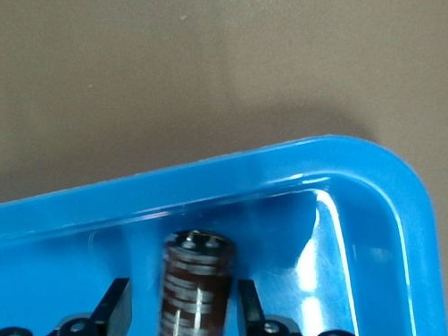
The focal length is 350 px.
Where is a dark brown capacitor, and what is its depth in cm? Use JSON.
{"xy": [197, 296], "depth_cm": 13.4}
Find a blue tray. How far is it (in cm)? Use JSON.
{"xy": [380, 203], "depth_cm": 12.0}
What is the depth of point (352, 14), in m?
0.136
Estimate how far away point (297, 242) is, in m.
0.153
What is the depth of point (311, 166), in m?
0.116
